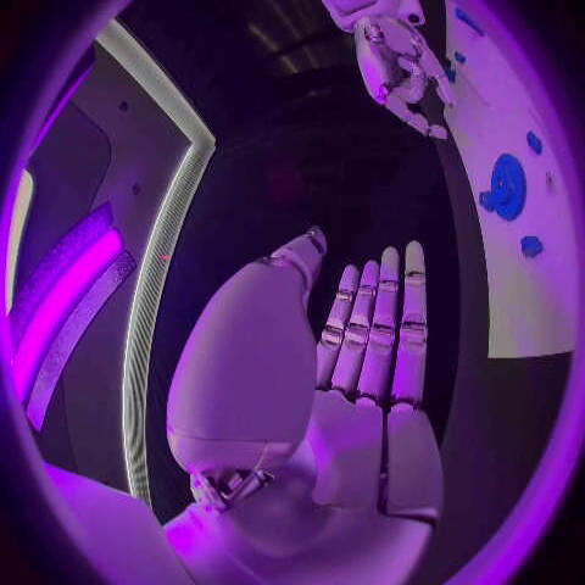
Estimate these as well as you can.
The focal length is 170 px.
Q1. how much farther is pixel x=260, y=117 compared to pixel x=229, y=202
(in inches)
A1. 6.9 inches

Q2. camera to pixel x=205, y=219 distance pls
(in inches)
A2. 46.1 inches

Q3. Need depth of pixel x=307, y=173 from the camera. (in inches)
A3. 34.3 inches

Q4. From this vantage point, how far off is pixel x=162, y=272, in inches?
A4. 48.2 inches

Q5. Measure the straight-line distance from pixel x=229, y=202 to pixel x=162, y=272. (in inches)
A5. 32.8 inches

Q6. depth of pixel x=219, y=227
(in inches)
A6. 42.0 inches

